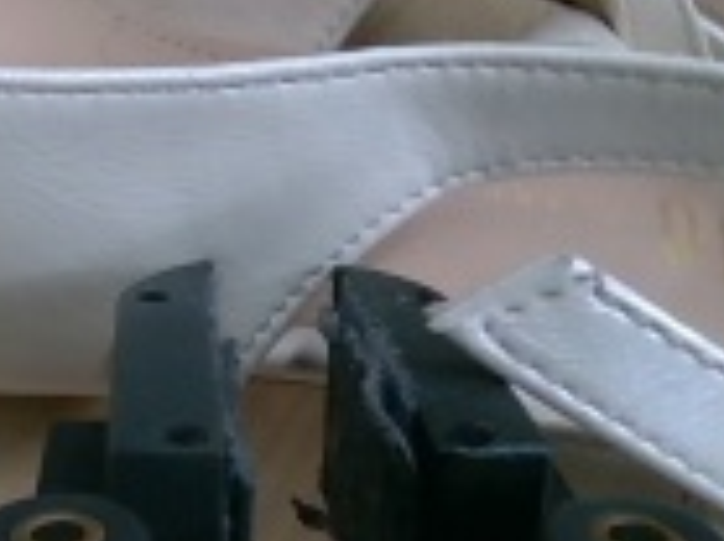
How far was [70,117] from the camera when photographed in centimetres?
8.5

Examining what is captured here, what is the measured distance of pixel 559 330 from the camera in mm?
84

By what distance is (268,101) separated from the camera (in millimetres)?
89

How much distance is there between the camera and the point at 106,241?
9.0 cm

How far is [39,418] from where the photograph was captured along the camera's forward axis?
0.125m

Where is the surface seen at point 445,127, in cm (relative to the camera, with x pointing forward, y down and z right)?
(9.3, -1.1, 0.6)

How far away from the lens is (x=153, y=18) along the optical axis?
136mm

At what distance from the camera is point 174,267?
0.299 feet

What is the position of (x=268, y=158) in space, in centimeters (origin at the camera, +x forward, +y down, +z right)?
(9.1, -0.9, -0.8)

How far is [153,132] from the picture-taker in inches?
3.45

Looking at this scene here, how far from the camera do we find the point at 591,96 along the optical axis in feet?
0.306
